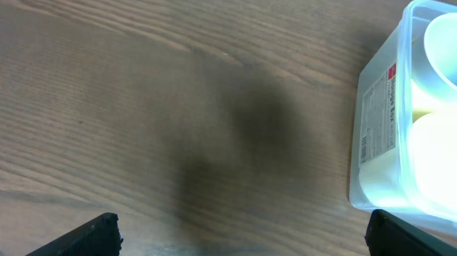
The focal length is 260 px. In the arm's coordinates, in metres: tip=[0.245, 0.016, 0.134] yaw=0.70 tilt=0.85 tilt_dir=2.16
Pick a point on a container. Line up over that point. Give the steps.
Container: pixel (383, 188)
Spot straight below the gripper: (215, 232)
Offset right in the image ≈ 0.126 m
Offset up in the image ≈ 0.032 m
Image right, in the arm's axes = (cos(yaw), sin(yaw)) = (cos(0.70), sin(0.70)) = (0.765, 0.644)
Image up, in the arm's axes = (-sin(yaw), cos(yaw)) = (-0.644, 0.765)
Move = offset right × image right + offset up × image up = 0.126 × (0.765, 0.644) + 0.032 × (-0.644, 0.765) = (0.076, 0.106) m
New position = tip + move = (0.245, 0.016) + (0.076, 0.106) = (0.321, 0.122) m
Length of the move = √(0.076² + 0.106²) = 0.130 m
Lined up already (within 0.02 m)? 0.130 ≥ 0.02, so no
